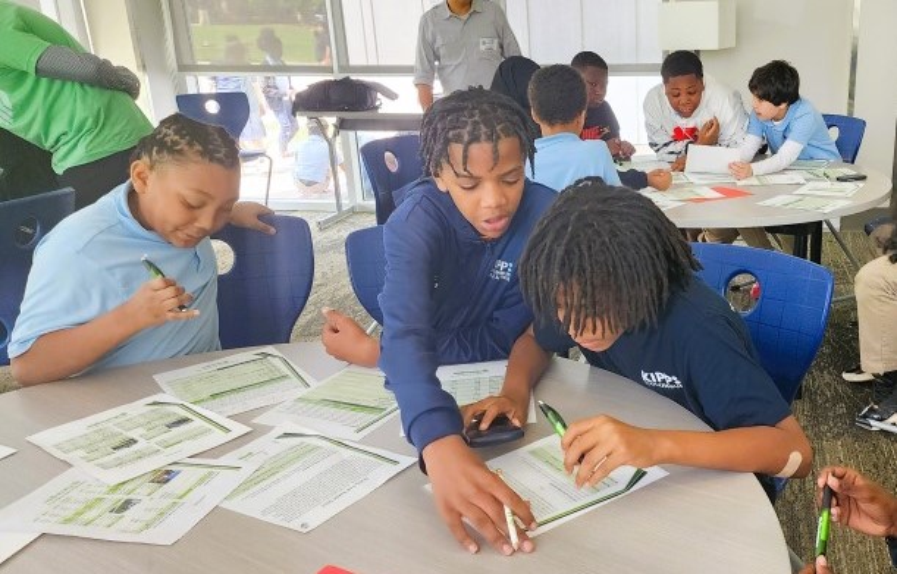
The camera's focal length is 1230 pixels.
the green printed document seen at x=560, y=485 distance from lens: 172 cm
the white paper seen at x=137, y=438 distance from lens: 192 cm
the black pen seen at x=157, y=275 depth (from camera): 216 cm
